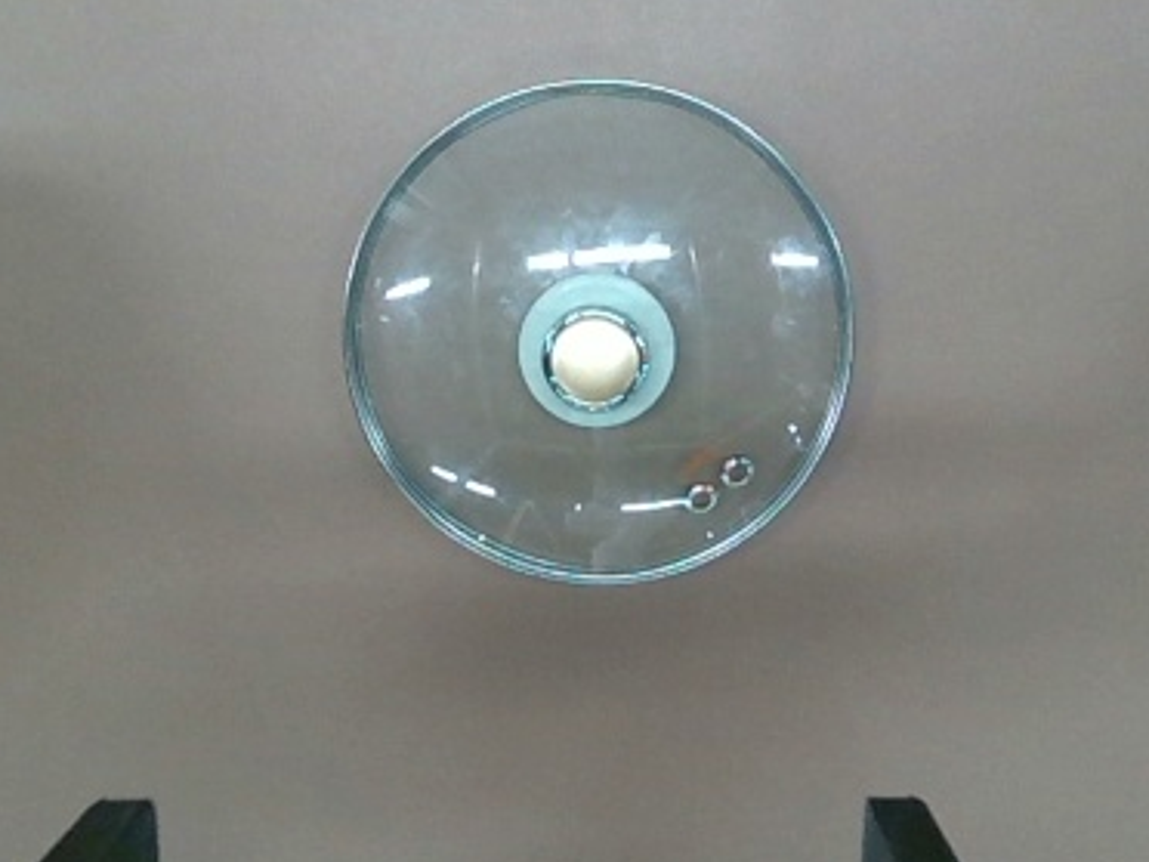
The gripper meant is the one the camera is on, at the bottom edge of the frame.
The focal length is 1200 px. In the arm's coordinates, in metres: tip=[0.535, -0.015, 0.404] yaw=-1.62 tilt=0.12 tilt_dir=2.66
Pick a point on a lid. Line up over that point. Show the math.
Lid: at (603, 329)
Spot straight below the gripper: (607, 356)
Gap right in the picture ≈ -0.002 m
Gap up in the picture ≈ 0.011 m
Picture right, in the arm's axes = (cos(yaw), sin(yaw)) = (cos(-1.62), sin(-1.62)) = (-0.049, -0.999)
Picture up, in the arm's axes = (-sin(yaw), cos(yaw)) = (0.999, -0.049)
Move = gap right * picture right + gap up * picture up = -0.002 * (-0.049, -0.999) + 0.011 * (0.999, -0.049) = (0.011, 0.001) m
Target = tip + move = (0.535, -0.015) + (0.011, 0.001) = (0.546, -0.014) m
Length of the move = sqrt(0.011^2 + 0.001^2) = 0.011 m
Lined up before moving (within 0.02 m)? 0.011 < 0.02, so yes
